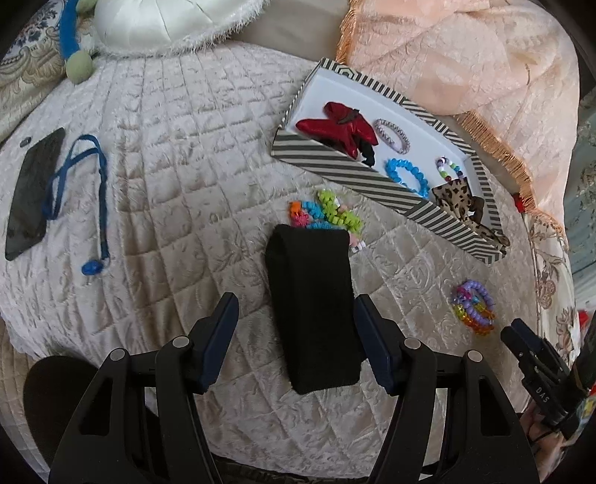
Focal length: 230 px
### In this photo, does the surface at column 157, row 250 lie less than 60 mm from the point the shot was taken from? Return JSON.
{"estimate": false}

### Say which is more distant from the camera: the surface at column 427, row 155 or the surface at column 246, row 271. Return JSON.
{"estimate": "surface at column 427, row 155"}

### Give the depth of the surface at column 392, row 151 relative to the camera. (in millimeters) Return JSON.
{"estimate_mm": 259}

### Of the surface at column 261, row 266 and the surface at column 175, row 365, which one is farther from the camera? Return JSON.
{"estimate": "surface at column 261, row 266"}

### Is the surface at column 236, row 252 less than 90 mm from the camera? Return JSON.
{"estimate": false}

